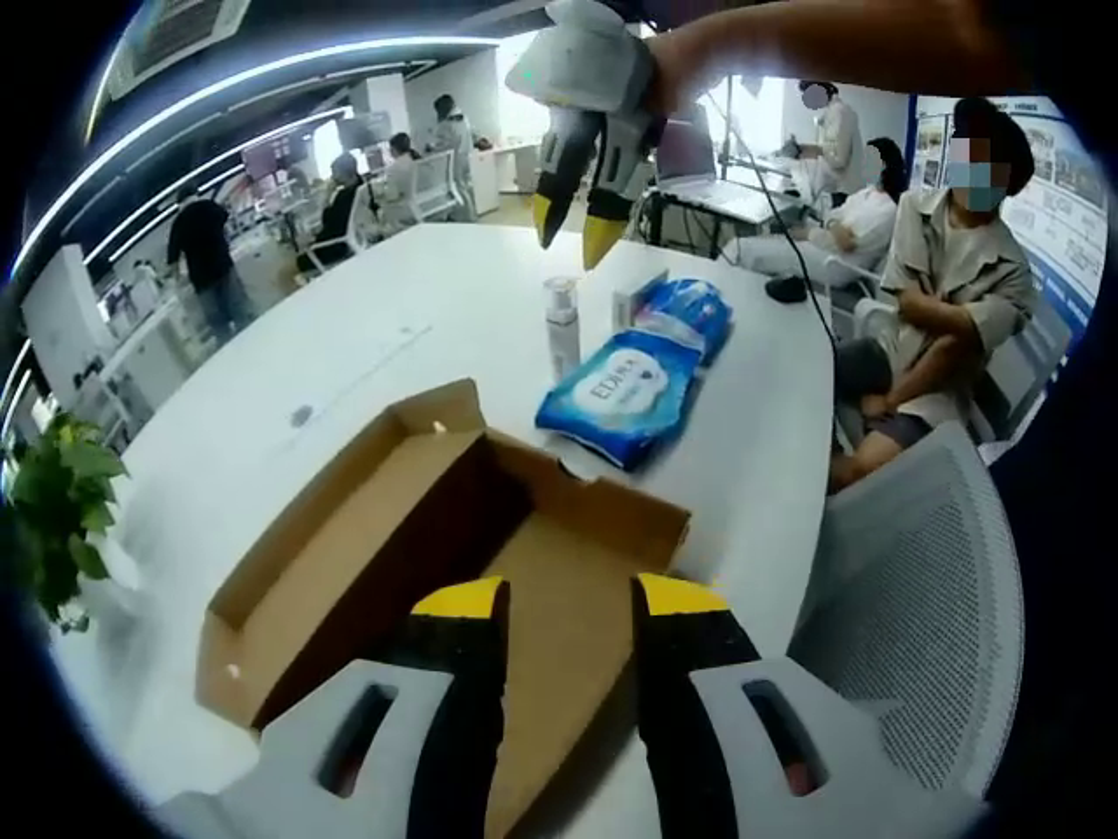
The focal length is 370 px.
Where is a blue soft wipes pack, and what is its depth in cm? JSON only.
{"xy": [619, 402], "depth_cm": 34.8}
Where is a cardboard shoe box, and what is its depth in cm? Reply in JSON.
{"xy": [432, 502], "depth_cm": 23.0}
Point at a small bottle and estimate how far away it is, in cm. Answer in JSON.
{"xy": [561, 287], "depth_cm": 34.8}
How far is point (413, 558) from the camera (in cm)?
22.2
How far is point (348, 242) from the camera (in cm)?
195.0
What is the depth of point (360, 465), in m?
0.323
